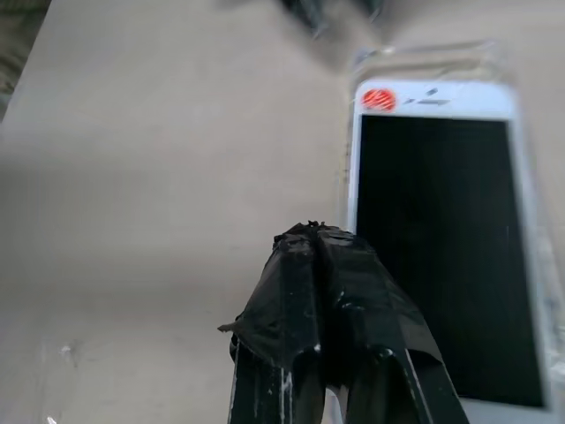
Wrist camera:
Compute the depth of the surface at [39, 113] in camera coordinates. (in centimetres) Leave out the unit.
15.8
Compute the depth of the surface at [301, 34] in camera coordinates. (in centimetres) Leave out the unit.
15.2
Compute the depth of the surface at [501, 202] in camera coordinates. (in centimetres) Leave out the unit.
11.0
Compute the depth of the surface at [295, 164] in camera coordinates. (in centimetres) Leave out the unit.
13.0
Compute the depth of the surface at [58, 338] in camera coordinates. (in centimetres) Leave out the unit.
11.9
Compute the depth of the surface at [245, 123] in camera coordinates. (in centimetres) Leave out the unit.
14.0
